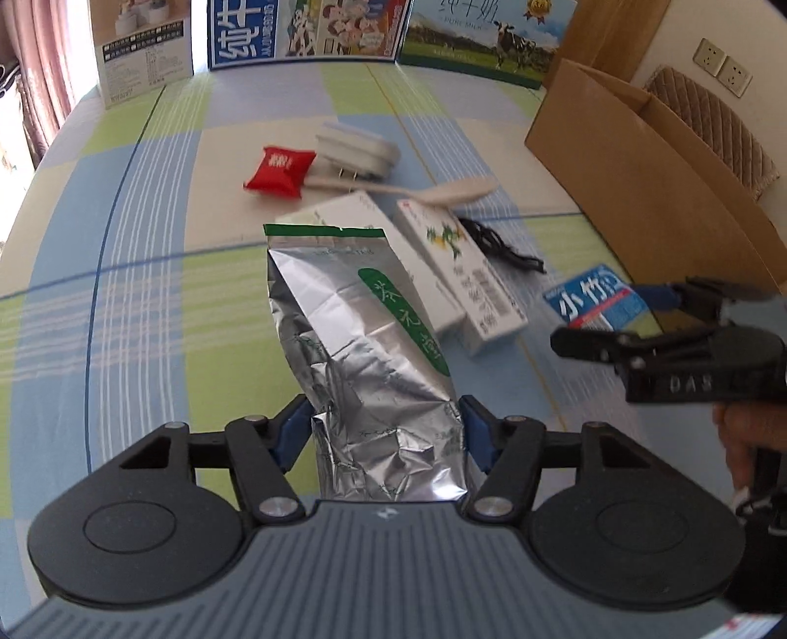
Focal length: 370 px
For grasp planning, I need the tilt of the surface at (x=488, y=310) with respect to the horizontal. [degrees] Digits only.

3

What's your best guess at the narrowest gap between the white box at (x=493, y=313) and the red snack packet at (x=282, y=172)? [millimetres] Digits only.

76

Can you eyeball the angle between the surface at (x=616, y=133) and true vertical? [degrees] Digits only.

2

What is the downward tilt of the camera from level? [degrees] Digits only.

58

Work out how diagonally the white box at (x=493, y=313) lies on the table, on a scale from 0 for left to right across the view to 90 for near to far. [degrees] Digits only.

66

